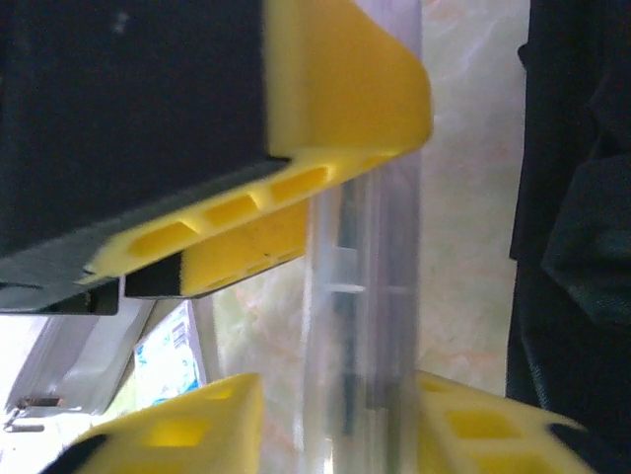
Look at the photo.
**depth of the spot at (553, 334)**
14.1 cm

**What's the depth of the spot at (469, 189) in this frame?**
23.5 cm

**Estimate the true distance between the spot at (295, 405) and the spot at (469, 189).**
18.3 cm

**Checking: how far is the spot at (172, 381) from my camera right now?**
34.8 cm

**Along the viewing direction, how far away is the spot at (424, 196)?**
25.4 cm

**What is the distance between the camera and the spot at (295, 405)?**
26.3 cm

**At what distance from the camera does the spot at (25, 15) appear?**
4.3 cm

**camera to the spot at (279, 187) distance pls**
6.1 cm

